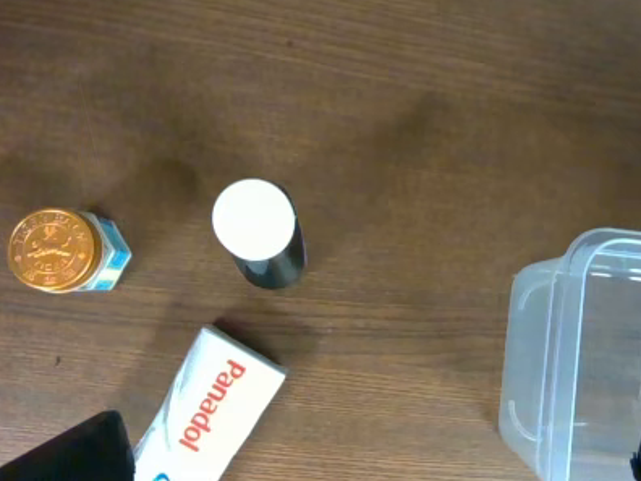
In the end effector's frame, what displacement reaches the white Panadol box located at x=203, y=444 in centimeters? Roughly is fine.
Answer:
9 to the left, 13 down, 12 forward
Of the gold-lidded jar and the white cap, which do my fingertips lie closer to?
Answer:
white cap
